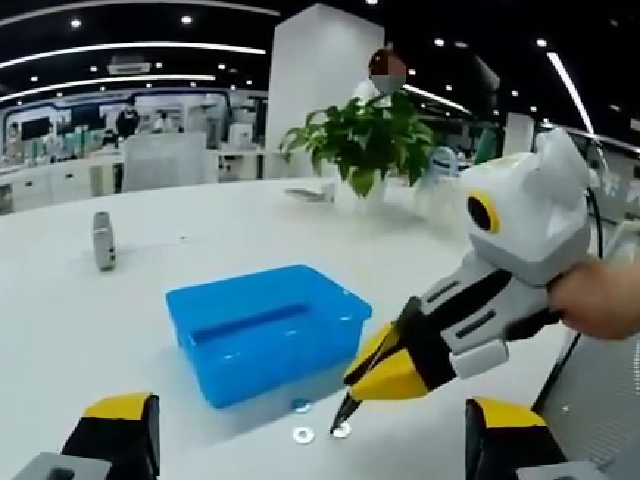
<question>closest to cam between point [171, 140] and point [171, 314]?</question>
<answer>point [171, 314]</answer>
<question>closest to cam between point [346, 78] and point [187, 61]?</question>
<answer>point [346, 78]</answer>
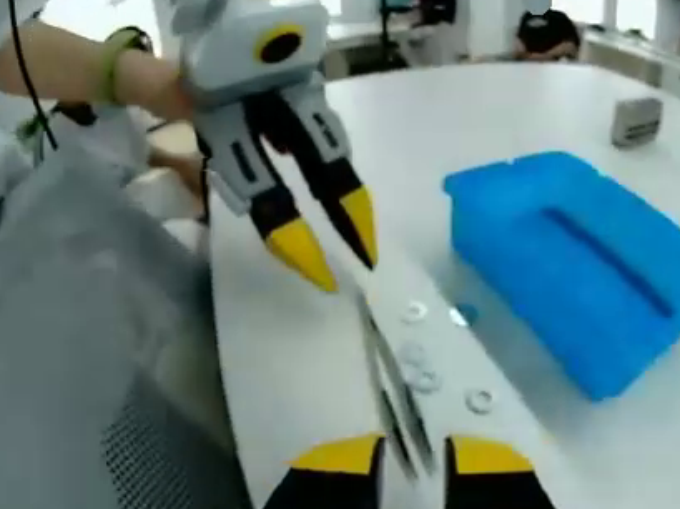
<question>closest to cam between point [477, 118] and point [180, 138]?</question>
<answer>point [477, 118]</answer>
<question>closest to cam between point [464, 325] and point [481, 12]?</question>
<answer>point [464, 325]</answer>
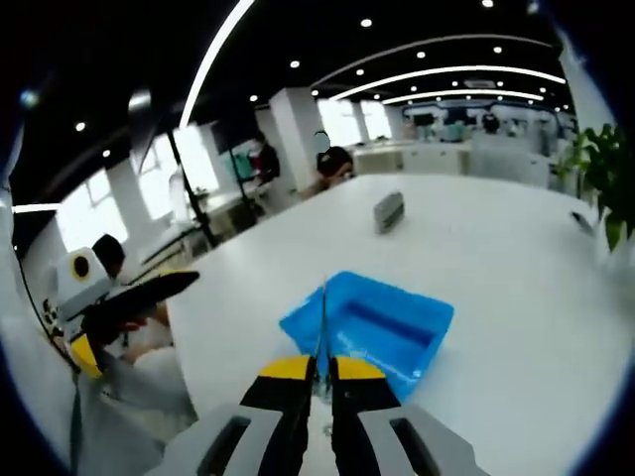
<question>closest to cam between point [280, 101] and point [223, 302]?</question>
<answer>point [223, 302]</answer>
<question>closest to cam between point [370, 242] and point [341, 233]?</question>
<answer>point [370, 242]</answer>
